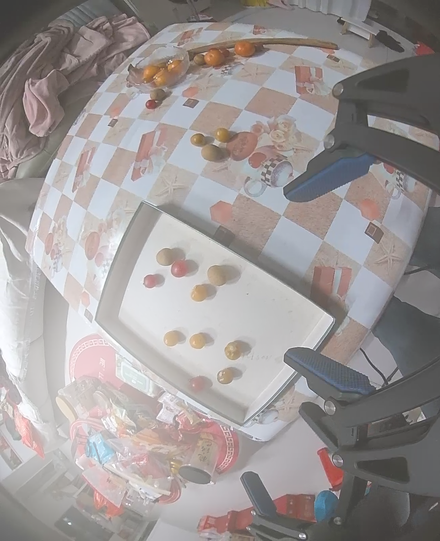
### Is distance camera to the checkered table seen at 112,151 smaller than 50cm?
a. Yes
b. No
a

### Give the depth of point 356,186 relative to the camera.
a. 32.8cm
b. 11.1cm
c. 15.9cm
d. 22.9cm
d

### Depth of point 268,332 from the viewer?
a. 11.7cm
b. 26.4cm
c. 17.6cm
b

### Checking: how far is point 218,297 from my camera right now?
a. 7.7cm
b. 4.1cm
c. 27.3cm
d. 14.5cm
c

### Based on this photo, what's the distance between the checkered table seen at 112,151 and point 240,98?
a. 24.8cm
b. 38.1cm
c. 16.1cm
a

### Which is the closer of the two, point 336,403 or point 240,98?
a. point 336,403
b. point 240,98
a

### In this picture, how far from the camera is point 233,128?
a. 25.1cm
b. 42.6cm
a

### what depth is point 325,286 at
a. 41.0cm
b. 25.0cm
b

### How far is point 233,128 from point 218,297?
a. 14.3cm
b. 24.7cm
b

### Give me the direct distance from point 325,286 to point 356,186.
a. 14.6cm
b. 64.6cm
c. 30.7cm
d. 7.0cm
a

